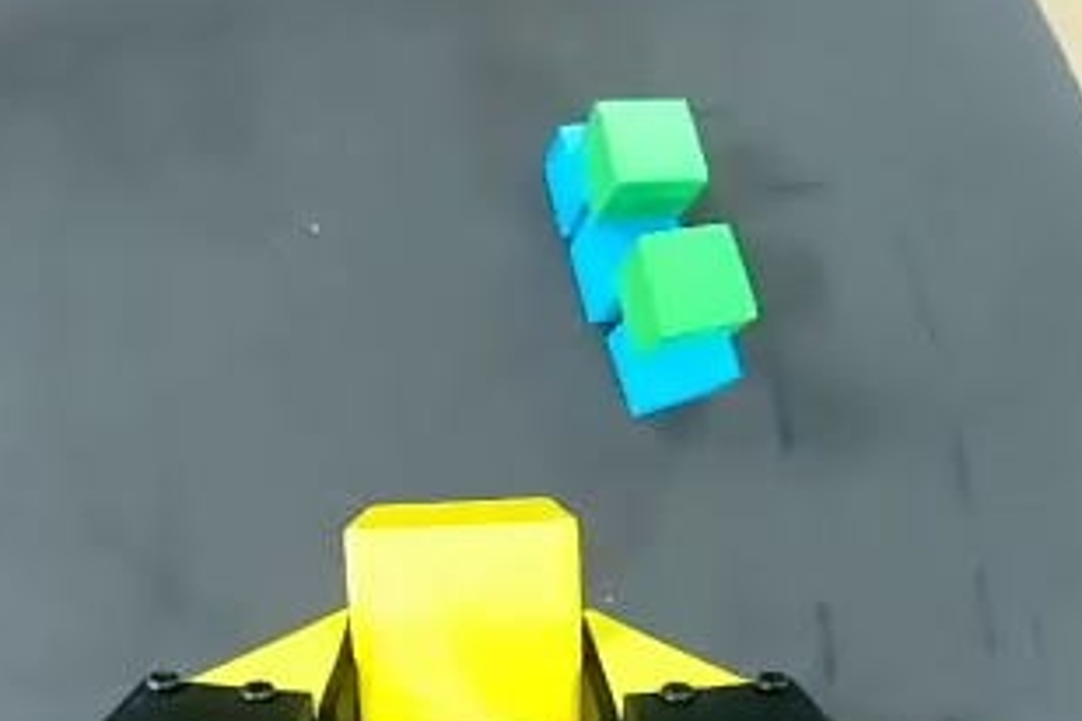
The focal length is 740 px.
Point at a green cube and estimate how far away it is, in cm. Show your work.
Position in the image: (688, 288)
Edge pixels: (670, 233), (696, 335)
Span in the image = √((696 − 670)² + (335 − 233)²) = 105 px
Actual span ≈ 2.9 cm
Depth = focal length × actual span / span in the image = 740 × 2.9 / 105 = 20.4 cm
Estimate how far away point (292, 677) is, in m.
0.089
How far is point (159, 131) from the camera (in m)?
0.258
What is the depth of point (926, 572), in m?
0.245
